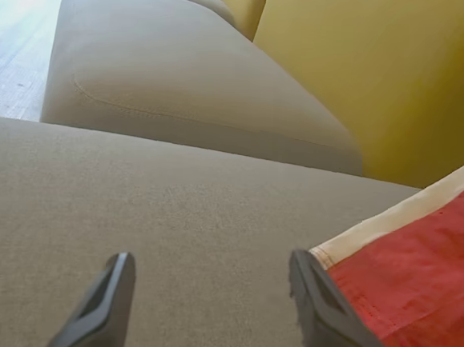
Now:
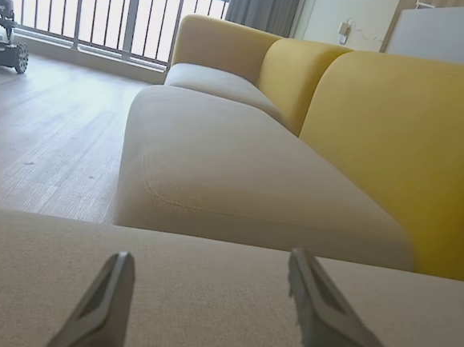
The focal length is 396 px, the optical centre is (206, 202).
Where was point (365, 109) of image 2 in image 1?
[320, 8]
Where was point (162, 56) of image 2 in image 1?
out of view
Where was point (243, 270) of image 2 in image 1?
[178, 167]
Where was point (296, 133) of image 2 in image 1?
[250, 36]
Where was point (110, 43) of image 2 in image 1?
out of view
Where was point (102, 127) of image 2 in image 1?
[33, 28]
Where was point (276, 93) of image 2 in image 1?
out of view
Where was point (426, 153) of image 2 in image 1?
[382, 54]
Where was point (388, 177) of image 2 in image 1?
[341, 81]
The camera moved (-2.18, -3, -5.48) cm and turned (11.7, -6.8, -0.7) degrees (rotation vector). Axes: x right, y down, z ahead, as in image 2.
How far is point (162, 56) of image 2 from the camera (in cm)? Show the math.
Match in image 1: out of view, so can't triangulate
Depth by eye ~ 362.1 cm
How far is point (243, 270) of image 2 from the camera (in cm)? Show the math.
Match in image 1: (178, 167)
Lens distortion: small
Without the rotation = (178, 167) rotated by (-11.7, 6.8, 0.7) degrees = (225, 248)
Parallax in y = 248 - 270 = -22 px
Pixels from centre = 248 - 202 = 46 px
Depth = (focal length * move down - pixels from centre * move ahead) / parallax = (396 * (-3) - 46 * (-5.48)) / (-22) = (-1188 - (-252.08)) / (-22) = -935.92 / (-22) = 42.5 cm
